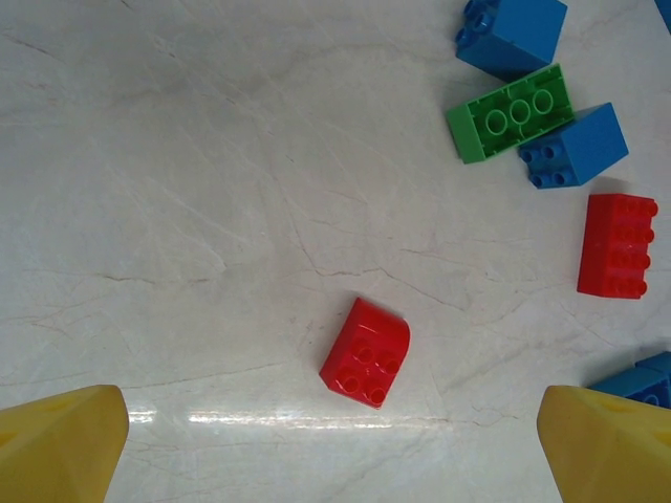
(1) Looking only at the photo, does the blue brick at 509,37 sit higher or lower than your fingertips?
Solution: higher
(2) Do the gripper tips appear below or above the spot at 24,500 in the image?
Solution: above
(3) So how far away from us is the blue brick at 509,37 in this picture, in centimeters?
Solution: 20.2
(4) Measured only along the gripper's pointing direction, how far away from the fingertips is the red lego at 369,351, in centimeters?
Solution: 9.6
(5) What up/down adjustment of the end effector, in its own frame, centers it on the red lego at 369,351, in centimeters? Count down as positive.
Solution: +6.3
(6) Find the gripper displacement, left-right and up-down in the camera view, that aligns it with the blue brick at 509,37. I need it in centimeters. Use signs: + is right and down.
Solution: +8.8, -8.0
